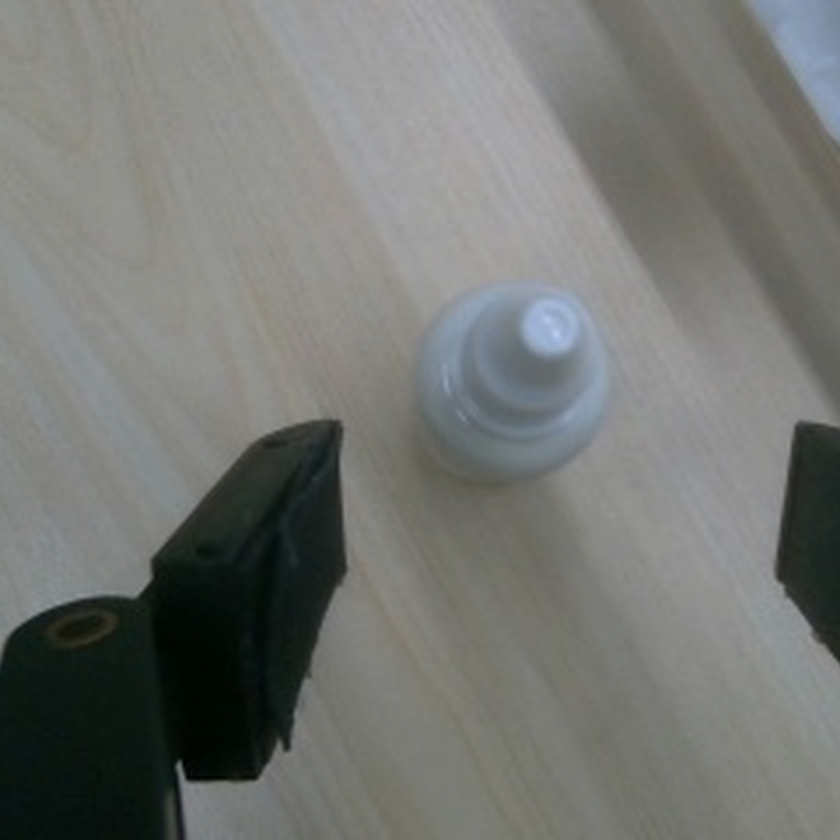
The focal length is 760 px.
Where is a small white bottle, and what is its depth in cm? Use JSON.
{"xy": [512, 365], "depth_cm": 15.7}
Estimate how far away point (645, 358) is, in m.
0.169
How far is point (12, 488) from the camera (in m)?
0.152
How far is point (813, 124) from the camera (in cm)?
17.8
